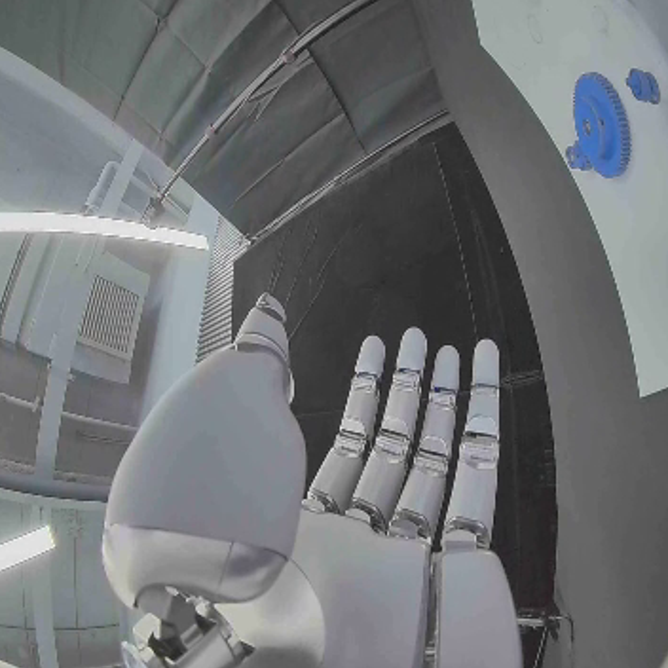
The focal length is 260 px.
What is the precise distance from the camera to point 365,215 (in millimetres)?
984

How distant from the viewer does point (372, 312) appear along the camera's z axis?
87.1cm

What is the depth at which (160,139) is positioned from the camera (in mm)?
892

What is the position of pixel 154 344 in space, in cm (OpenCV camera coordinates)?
(-141.4, 4.2, 172.8)

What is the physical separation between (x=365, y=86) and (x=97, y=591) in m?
3.13

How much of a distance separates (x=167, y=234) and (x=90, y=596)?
235.1 cm

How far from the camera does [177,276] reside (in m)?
1.84

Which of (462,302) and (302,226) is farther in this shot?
(302,226)

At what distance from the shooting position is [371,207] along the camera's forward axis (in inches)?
38.66

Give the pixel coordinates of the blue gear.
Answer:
(598, 118)

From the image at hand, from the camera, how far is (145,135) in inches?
33.75

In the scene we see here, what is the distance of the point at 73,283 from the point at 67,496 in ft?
4.03

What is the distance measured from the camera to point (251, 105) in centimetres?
93.0

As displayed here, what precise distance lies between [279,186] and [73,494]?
2.04m

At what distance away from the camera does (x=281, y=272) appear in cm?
113.3

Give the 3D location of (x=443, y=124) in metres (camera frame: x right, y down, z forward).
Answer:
(0.467, -0.686, 0.912)

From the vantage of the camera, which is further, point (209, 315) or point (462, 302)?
point (209, 315)

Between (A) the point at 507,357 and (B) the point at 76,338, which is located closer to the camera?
(A) the point at 507,357
